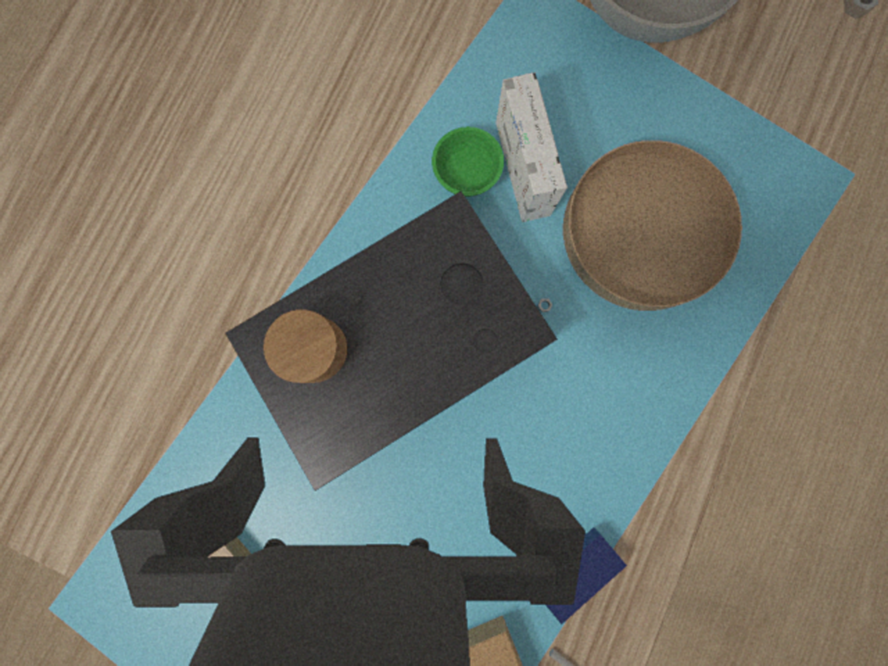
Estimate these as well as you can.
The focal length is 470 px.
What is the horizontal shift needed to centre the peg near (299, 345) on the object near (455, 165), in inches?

7in.

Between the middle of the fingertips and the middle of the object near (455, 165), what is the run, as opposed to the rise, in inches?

8in.

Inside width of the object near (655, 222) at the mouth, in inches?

5in.

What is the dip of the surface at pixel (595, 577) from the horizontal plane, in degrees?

0°.

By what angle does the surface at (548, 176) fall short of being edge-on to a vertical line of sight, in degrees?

90°.

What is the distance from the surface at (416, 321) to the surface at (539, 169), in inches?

5in.

